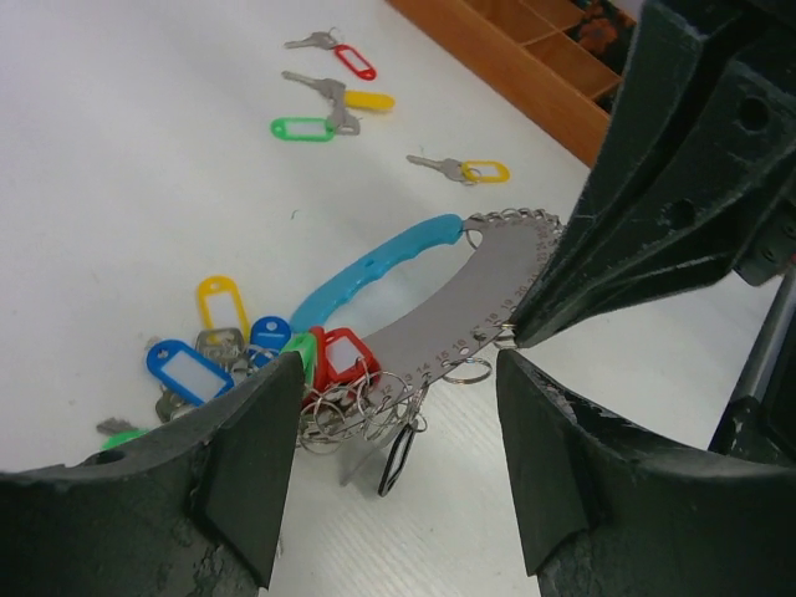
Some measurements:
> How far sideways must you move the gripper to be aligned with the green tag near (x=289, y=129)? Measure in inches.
left by 3
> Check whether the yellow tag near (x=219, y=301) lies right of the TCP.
No.
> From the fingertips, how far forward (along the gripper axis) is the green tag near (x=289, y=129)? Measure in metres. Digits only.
0.25
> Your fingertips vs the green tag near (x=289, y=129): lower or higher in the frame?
Lower.
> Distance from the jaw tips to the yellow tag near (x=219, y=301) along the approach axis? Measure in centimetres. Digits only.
9
